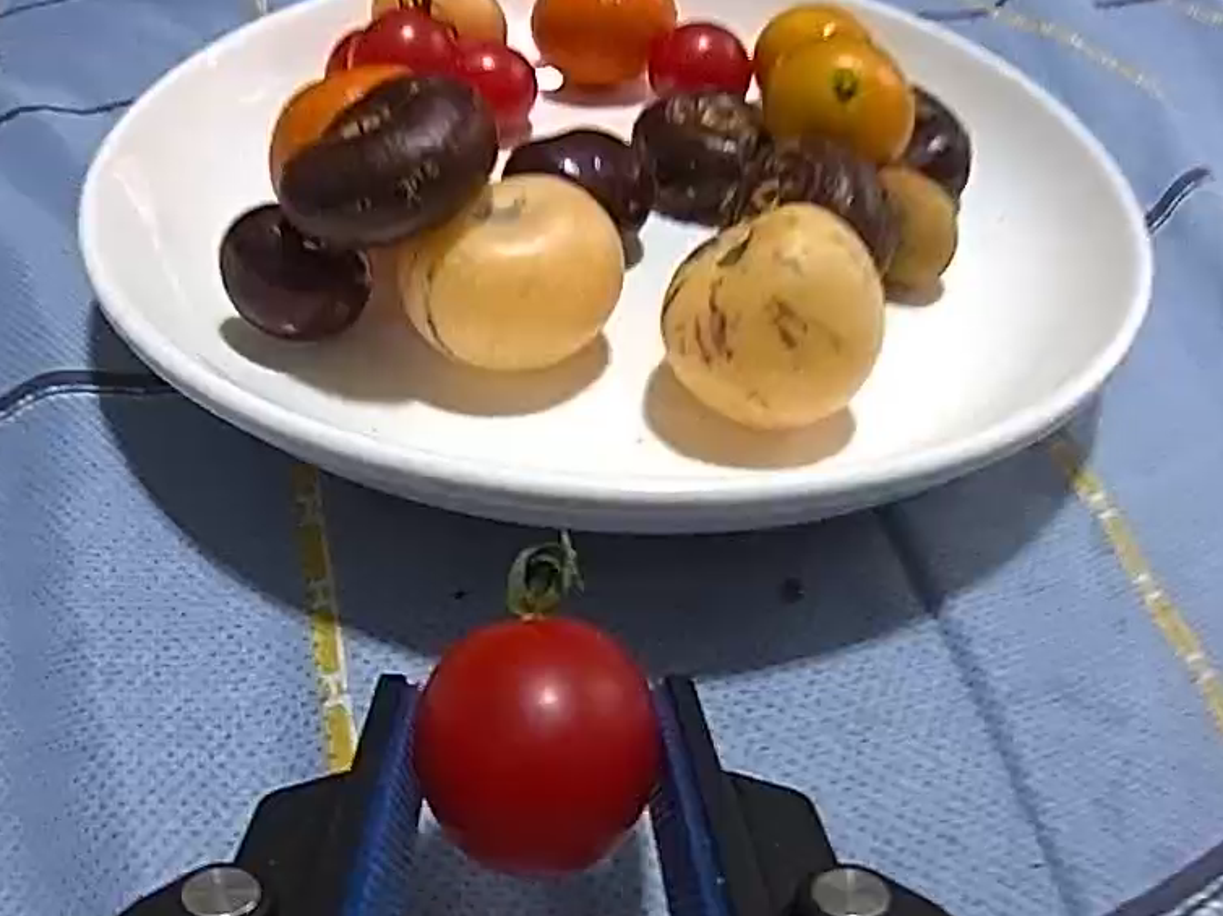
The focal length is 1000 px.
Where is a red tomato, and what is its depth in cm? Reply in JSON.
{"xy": [531, 743], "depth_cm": 10.4}
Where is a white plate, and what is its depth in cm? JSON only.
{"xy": [1045, 297], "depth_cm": 21.0}
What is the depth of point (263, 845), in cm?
9.0
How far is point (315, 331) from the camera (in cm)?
19.8
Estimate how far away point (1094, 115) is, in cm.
30.7
